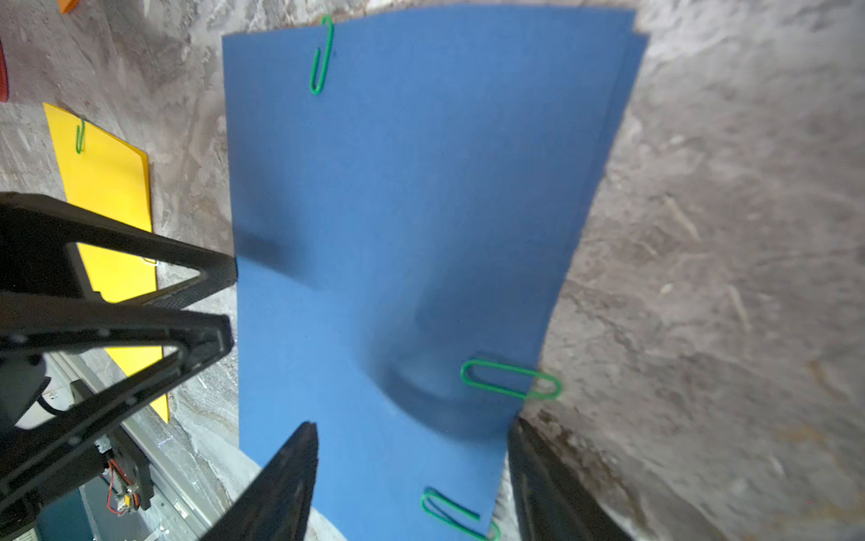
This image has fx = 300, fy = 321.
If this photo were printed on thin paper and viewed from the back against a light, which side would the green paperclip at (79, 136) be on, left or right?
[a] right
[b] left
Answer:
a
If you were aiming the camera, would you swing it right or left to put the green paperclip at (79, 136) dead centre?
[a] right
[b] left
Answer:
b
